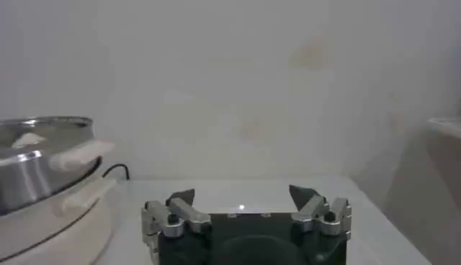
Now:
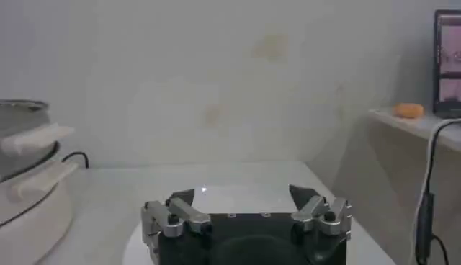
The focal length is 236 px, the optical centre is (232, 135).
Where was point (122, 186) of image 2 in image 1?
[159, 199]
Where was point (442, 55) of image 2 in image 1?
out of view
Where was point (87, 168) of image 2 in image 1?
[128, 179]
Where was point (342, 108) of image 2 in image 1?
[394, 118]
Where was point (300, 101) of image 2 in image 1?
[344, 112]
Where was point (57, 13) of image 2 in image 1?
[104, 34]
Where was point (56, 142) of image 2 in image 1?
[99, 157]
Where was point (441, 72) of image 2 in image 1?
out of view
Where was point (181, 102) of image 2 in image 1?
[218, 115]
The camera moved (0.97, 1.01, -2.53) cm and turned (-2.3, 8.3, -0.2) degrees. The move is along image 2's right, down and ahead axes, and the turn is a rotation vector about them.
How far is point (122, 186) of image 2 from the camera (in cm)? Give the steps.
Same point in image 1: (159, 199)
Lens distortion: small
Corrected for the turn = (159, 199) rotated by (2.3, -8.3, 0.2) degrees = (120, 192)
Shift in y = 192 - 186 = 6 px, too small to triangulate
Depth ≈ 56.9 cm
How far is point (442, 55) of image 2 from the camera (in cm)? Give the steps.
Same point in image 1: out of view, so can't triangulate
Depth ≈ 60.0 cm
